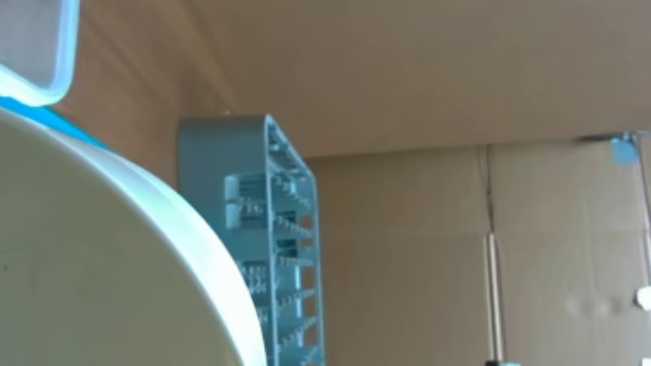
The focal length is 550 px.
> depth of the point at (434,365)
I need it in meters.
1.139 m.
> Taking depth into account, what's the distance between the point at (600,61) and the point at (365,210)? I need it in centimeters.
53.4 cm.
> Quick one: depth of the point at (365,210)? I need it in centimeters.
123.1 cm.
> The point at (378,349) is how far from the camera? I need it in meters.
1.157 m.
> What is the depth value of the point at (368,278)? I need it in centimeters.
119.5 cm.
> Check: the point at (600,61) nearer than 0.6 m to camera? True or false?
False.
